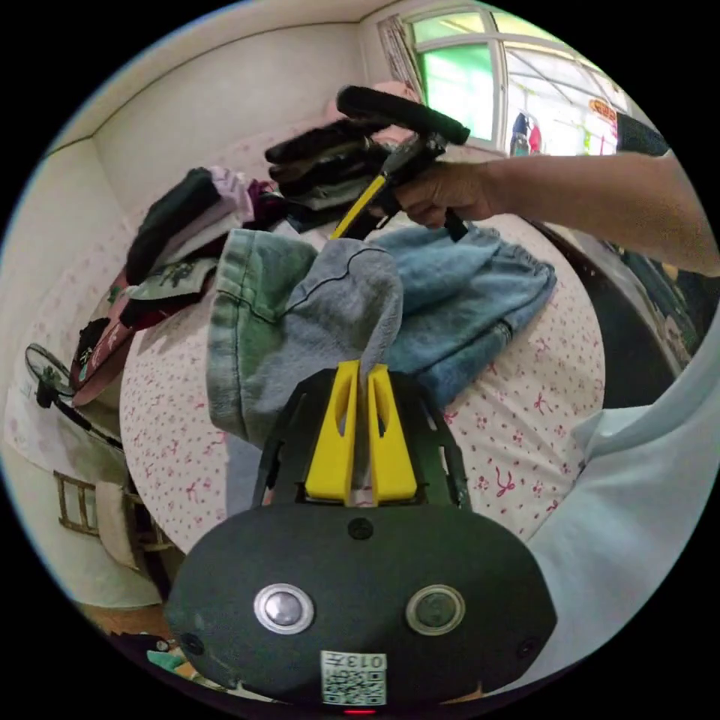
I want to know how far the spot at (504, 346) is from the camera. About 244mm.
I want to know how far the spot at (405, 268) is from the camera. About 301mm.
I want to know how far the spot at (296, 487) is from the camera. About 61mm.
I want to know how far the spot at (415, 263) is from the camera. About 308mm.
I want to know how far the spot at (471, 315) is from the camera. About 267mm.
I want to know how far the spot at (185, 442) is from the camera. About 258mm.
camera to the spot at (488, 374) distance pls About 256mm.
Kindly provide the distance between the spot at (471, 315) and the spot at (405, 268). About 122mm.
